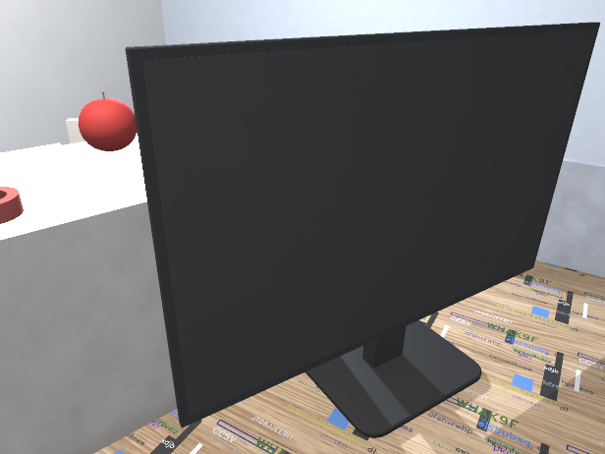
Checking: how far is the monitor at pixel x=346, y=202 from the point at x=159, y=246? In cm, please. A rough figure will do. Answer in a sentence.
The point at x=159, y=246 lies at a distance from the monitor at pixel x=346, y=202 of about 20 centimeters.

What's the straight distance from the point at x=194, y=417 over to the point at x=4, y=265? In cm, please. A rough figure will do. Answer in a sentence.
The distance from the point at x=194, y=417 to the point at x=4, y=265 is 24 centimeters.

Pick the nearer of the point at x=262, y=131 and the monitor at pixel x=346, y=202. Answer in a sentence.
Of the two, the point at x=262, y=131 and the monitor at pixel x=346, y=202, the one nearest the camera is the point at x=262, y=131.

